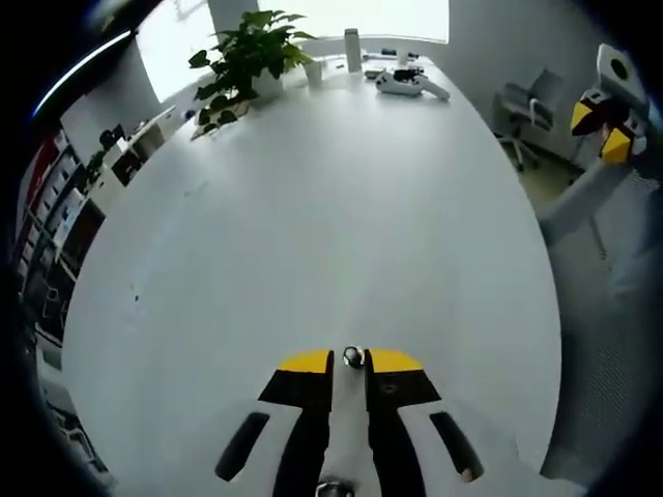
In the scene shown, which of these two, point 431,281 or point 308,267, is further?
point 308,267

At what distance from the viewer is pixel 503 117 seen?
1.268 m

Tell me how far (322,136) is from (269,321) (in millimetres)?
341

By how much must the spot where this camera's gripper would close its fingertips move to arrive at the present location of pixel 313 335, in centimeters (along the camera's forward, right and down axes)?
(6.5, -2.6, 2.9)

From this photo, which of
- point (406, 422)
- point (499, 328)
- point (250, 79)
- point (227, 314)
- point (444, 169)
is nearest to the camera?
point (406, 422)

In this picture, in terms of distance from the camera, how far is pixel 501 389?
134 millimetres

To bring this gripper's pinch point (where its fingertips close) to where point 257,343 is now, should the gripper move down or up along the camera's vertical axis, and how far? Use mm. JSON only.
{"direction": "down", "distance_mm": 41}

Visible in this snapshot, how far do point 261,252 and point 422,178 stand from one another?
23.7cm

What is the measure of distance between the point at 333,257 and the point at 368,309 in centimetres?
6.8

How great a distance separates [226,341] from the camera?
19.2 cm

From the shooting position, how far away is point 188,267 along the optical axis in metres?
0.248

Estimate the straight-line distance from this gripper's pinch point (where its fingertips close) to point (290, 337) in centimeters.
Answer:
8.8

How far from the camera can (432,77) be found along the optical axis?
25.16 inches

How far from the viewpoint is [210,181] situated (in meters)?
0.351

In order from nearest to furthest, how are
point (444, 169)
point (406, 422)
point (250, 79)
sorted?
1. point (406, 422)
2. point (444, 169)
3. point (250, 79)

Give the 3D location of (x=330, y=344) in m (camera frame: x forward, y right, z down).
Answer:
(0.184, -0.012, 0.085)

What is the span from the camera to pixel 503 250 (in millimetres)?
211

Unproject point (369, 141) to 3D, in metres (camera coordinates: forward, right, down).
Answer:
(0.350, 0.044, -0.192)

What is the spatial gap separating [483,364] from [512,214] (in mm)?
207

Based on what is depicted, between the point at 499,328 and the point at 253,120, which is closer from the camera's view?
the point at 499,328

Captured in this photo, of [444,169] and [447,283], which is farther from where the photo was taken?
[444,169]

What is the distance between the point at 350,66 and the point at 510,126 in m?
1.593

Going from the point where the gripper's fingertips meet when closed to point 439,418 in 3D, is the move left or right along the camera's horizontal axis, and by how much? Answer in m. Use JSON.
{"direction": "right", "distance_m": 0.034}

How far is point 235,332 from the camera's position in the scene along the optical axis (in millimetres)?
196

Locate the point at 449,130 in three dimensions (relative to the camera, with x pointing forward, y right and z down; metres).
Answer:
(0.360, 0.214, -0.244)

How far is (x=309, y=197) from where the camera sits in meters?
0.285

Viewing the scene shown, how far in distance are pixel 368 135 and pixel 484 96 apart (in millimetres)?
1985
